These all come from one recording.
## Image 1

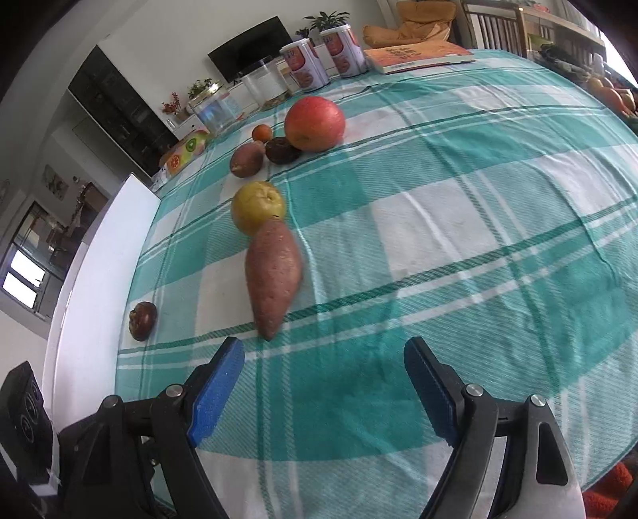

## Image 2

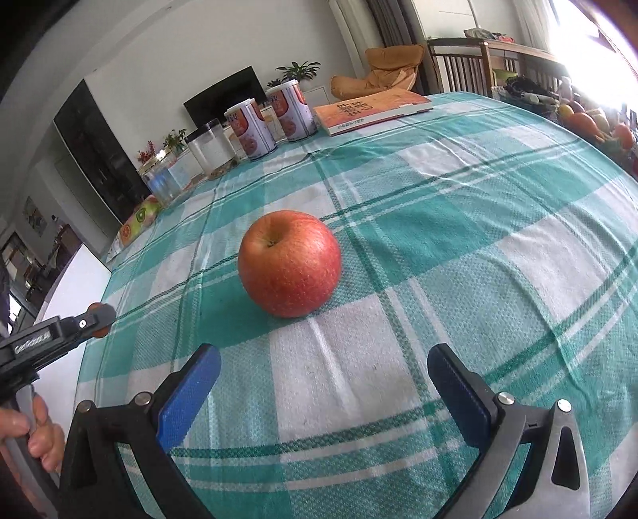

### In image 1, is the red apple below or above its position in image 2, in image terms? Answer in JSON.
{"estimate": "above"}

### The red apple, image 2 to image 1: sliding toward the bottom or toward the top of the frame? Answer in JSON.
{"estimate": "toward the top"}

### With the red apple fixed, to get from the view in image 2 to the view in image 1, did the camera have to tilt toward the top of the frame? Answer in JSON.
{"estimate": "no"}

